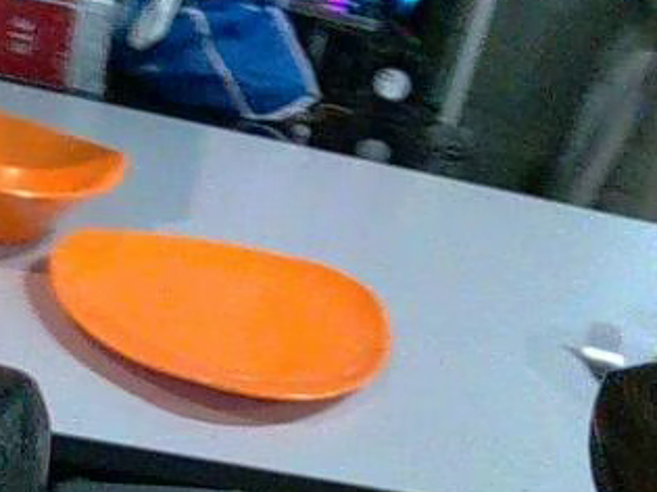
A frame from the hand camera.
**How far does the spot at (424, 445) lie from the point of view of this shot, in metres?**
About 0.447 m

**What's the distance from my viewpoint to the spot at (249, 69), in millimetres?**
About 1123 mm

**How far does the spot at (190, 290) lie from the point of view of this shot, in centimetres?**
About 54.6 cm

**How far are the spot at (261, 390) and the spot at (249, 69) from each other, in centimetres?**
About 75.8 cm

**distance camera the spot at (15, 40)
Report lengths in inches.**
About 40.2 in

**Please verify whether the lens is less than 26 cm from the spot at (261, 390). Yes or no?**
No

